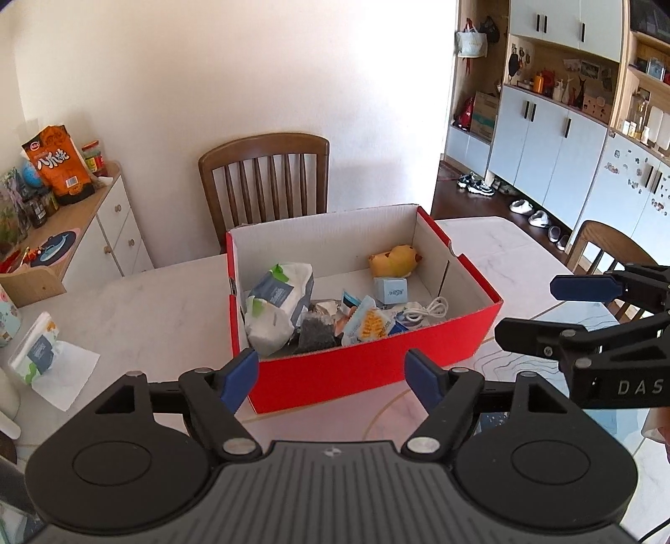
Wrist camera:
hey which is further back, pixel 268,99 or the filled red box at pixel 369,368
The more distant is pixel 268,99.
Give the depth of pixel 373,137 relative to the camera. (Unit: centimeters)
It's about 111.7 cm away.
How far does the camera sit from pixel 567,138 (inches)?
Roughly 58.8 in from the viewpoint.
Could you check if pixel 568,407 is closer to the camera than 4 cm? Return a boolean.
False
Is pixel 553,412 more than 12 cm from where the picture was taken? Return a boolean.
False
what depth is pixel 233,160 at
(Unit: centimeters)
It's roughly 95.2 cm from the lens.
